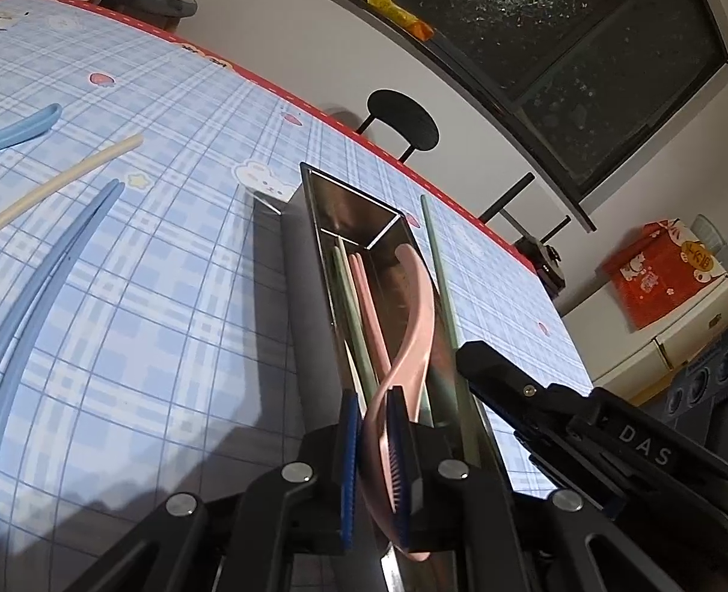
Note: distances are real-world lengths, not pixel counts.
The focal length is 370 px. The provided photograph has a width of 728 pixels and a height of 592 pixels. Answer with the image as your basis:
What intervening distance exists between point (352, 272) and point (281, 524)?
0.673 ft

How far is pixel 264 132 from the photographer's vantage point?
12.83 inches

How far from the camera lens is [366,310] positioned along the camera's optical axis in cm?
22.8

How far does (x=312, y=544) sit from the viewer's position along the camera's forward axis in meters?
0.07

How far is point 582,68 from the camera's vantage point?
1128 mm

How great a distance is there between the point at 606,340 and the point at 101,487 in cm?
192.8

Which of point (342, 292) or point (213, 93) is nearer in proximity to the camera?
point (342, 292)

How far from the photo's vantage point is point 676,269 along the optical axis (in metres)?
1.31

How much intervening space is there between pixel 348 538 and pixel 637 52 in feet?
6.27

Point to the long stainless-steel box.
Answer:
(323, 207)

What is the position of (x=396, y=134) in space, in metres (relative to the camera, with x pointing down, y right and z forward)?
(-0.559, 0.110, 1.196)

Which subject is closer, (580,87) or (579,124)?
(580,87)

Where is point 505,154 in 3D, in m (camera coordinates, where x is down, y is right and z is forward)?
(-0.557, 0.547, 1.302)

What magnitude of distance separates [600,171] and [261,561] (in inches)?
78.05

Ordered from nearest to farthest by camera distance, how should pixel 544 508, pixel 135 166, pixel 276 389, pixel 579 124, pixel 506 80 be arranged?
pixel 544 508
pixel 276 389
pixel 135 166
pixel 506 80
pixel 579 124

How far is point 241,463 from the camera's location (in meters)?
0.13

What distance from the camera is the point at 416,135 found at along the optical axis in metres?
1.02

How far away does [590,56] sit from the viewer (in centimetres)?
108.1
